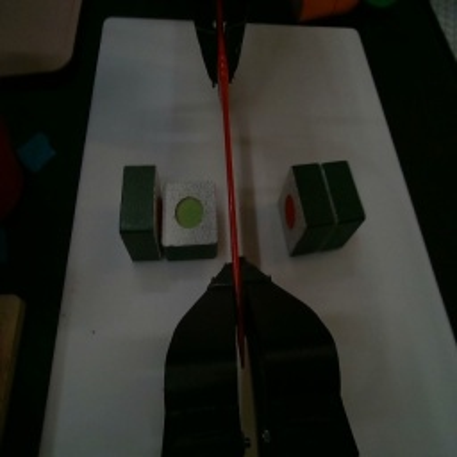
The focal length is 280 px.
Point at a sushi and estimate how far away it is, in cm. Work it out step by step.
Location: (170, 213)
Edge pixels: (163, 220), (216, 220)
Size in pixels = 216 - 163 = 53 px
Actual size: about 3.1 cm
Distance from the camera = focal length * actual size / size in pixels = 280 * 3.1 / 53 = 16.4 cm
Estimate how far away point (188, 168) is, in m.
0.202
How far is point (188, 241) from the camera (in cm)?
15.8
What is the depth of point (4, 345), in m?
0.150
